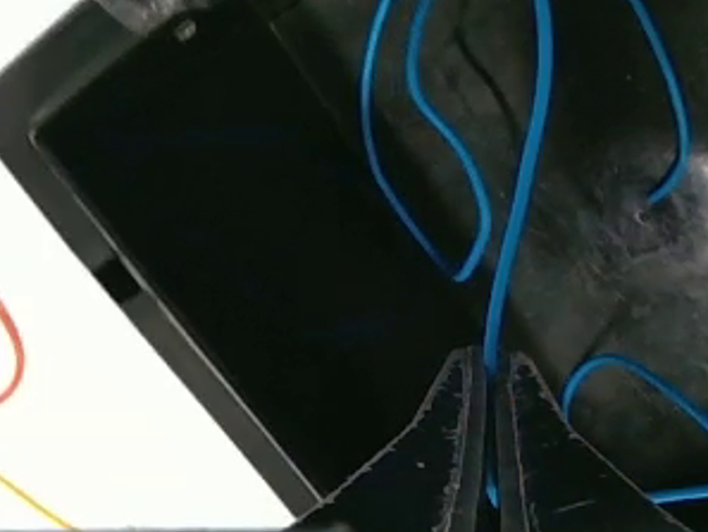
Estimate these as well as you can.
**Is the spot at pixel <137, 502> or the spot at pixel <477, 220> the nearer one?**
The spot at pixel <477, 220>.

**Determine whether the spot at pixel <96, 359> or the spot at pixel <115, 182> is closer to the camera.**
Looks like the spot at pixel <115, 182>.

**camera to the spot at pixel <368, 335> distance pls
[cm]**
I'd say 18.9 centimeters.

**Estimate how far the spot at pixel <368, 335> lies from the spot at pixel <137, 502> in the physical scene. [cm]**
Approximately 14.7 centimeters.

